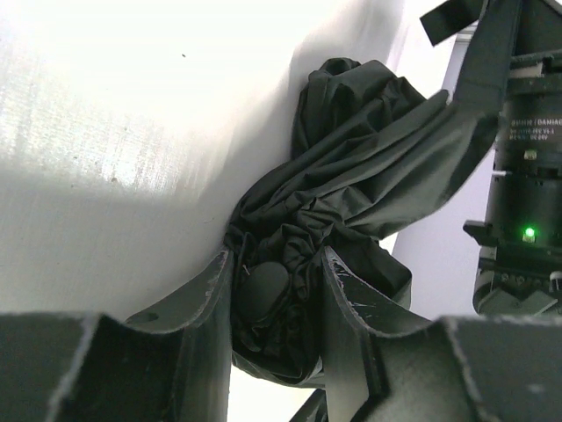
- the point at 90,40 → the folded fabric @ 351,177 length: 12 centimeters
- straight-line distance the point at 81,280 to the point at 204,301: 3 centimeters
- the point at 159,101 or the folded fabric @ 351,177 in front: the point at 159,101
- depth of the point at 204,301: 9 centimeters
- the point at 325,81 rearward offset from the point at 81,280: 8 centimeters
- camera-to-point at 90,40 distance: 8 centimeters
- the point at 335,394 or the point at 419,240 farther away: the point at 419,240
